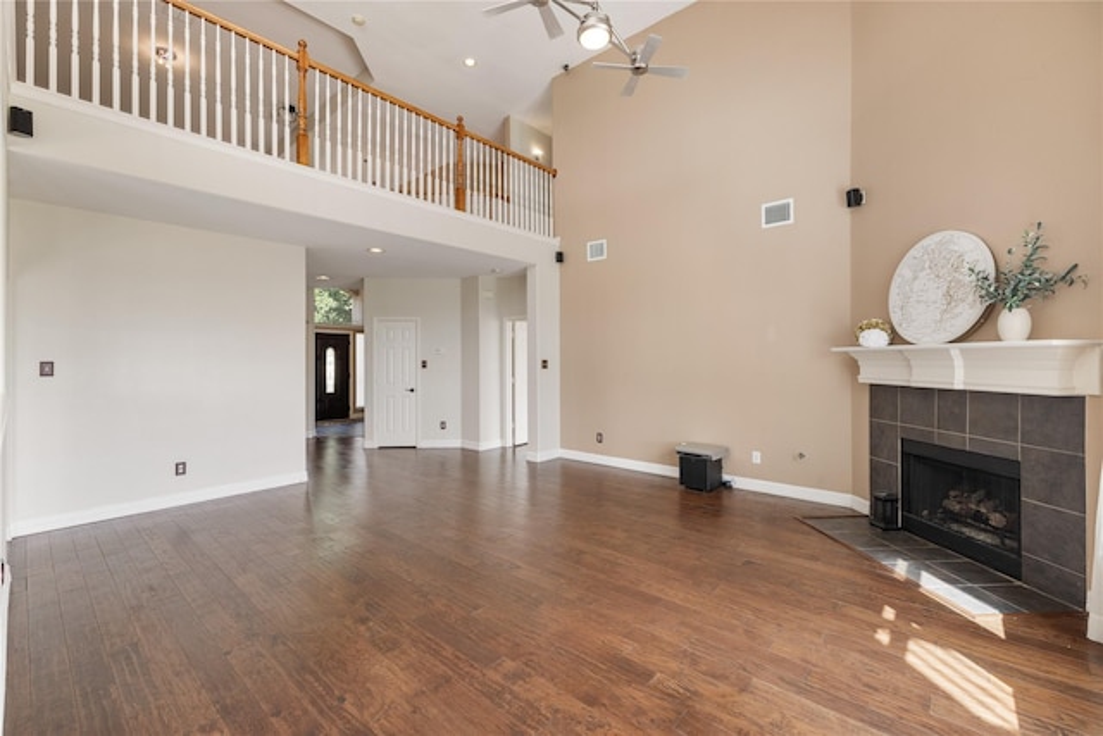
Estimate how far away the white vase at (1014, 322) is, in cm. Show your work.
Opposite edges: (996, 324), (1032, 324)
Physical span: about 20.9 cm
Span in the image = 1032 - 996 = 36 px
Focal length: about 490 px
Distance = focal length * physical span / span in the image = 490 * 20.9 / 36 = 284.5 cm
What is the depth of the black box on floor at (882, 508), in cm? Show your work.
Opposite edges: (884, 491), (884, 530)
Physical span: about 31.2 cm
Span in the image = 530 - 491 = 39 px
Distance = focal length * physical span / span in the image = 490 * 31.2 / 39 = 392.0 cm
